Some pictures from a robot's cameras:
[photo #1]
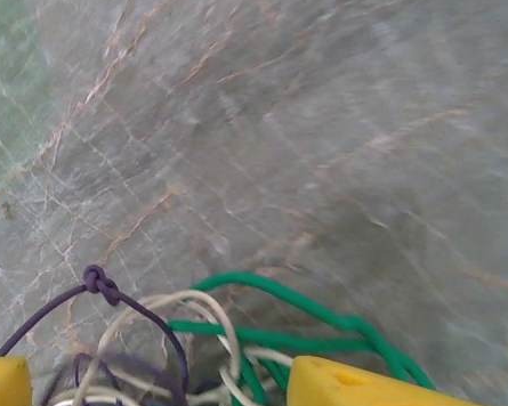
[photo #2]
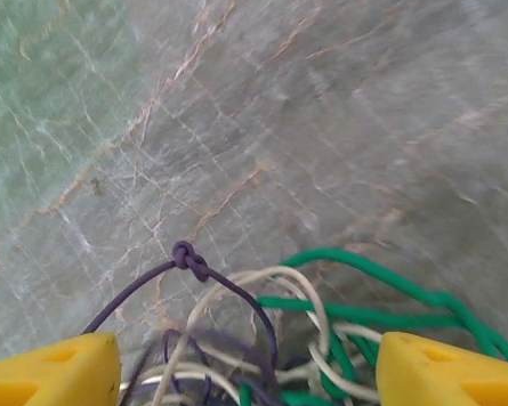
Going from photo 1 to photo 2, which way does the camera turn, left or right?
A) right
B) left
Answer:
B) left
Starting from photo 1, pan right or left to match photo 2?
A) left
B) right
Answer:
A) left
